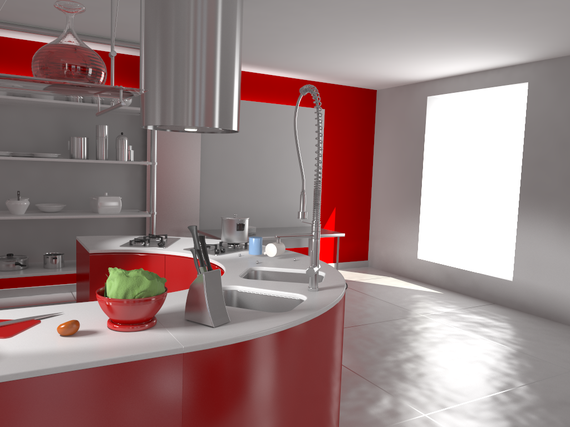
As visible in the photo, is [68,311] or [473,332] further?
[473,332]

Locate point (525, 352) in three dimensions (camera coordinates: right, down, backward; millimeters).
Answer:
(1959, 1130, -4016)

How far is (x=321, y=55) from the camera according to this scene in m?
5.12

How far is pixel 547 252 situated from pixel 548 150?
3.33 ft

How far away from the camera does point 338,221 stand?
23.1 feet

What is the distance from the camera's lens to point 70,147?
15.0ft

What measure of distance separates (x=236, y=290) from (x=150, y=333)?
2.30 feet

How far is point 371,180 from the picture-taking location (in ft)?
23.9

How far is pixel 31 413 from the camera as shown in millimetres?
1277

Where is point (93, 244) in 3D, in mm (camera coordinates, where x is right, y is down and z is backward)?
(-1240, 204, -3200)

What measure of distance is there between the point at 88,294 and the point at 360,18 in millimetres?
2815

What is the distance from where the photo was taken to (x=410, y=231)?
21.7 feet

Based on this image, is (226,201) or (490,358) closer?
(490,358)

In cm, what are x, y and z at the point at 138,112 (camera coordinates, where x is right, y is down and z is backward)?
(-143, -100, -484)

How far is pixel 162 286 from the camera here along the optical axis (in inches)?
64.1

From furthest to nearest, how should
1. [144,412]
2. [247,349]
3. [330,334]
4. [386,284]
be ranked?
[386,284] > [330,334] > [247,349] > [144,412]

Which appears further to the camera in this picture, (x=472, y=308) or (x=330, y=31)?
(x=472, y=308)

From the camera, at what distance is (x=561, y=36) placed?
4.14 m

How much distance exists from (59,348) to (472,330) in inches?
156

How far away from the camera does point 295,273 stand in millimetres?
2662

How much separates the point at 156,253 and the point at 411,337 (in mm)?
2389

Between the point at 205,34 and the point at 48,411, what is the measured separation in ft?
7.50

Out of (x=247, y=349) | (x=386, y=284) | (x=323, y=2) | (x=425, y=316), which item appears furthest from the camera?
(x=386, y=284)
